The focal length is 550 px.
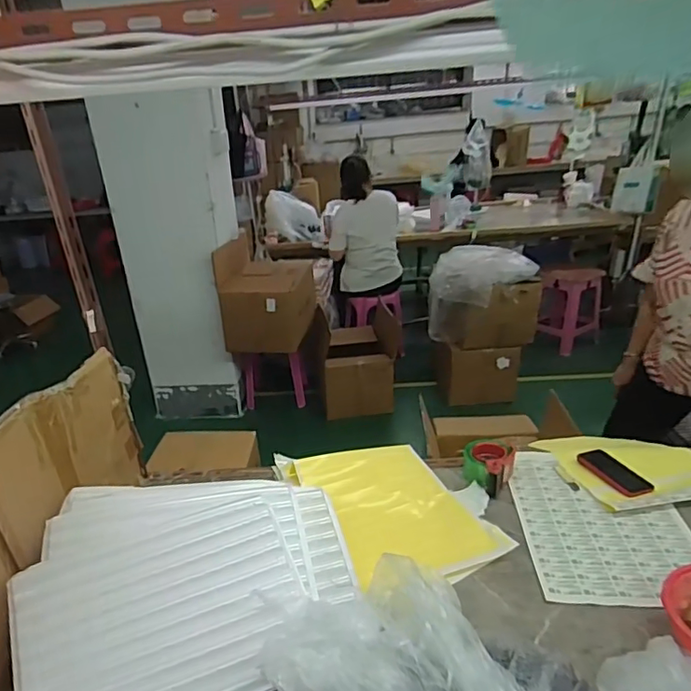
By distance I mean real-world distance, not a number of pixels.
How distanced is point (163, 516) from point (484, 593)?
61.5cm

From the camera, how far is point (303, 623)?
65.3 centimetres

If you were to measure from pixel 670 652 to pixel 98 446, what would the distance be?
3.699ft

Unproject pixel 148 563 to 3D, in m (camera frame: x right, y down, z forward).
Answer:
(-0.329, 0.366, 0.839)

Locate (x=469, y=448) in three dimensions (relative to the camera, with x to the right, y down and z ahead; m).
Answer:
(0.308, 0.273, 1.389)

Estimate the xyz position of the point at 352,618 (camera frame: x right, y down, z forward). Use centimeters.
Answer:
(0.8, 36.7, 67.9)

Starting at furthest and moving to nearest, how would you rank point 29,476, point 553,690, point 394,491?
point 394,491
point 29,476
point 553,690

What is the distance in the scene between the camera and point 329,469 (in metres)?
1.275

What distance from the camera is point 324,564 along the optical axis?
886 mm

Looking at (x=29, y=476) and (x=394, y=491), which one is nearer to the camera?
(x=29, y=476)

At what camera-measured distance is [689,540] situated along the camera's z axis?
1.127 metres

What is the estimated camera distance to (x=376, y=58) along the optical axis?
0.526 m

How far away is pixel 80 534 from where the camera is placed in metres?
0.881

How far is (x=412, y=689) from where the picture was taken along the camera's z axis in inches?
24.51

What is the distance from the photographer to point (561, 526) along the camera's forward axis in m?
1.168

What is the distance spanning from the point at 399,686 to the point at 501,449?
2.651 feet

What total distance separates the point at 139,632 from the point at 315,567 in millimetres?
300

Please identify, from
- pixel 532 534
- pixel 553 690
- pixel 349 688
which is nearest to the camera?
pixel 349 688

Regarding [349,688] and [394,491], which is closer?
[349,688]

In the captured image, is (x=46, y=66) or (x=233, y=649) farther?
(x=233, y=649)

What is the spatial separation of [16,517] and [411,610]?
2.244ft

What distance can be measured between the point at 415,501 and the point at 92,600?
2.384 ft

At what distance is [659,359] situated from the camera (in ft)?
5.607
